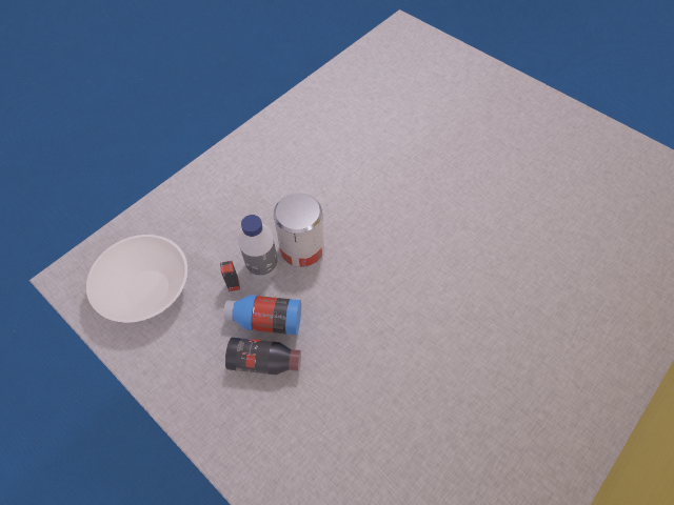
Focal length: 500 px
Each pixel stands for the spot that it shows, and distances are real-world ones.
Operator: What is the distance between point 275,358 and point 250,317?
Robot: About 2.9 in
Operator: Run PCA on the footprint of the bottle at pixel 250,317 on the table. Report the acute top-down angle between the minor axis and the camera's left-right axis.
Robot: About 83 deg
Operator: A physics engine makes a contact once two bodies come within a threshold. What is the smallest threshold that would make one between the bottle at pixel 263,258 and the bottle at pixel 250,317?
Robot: About 1.7 in
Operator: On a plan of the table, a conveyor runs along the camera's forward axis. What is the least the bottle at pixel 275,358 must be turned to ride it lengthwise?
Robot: About 83 deg
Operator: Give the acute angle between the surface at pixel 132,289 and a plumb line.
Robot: About 89 deg
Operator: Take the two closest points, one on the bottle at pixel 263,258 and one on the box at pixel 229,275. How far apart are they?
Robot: About 0.7 in
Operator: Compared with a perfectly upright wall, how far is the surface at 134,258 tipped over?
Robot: About 43 deg
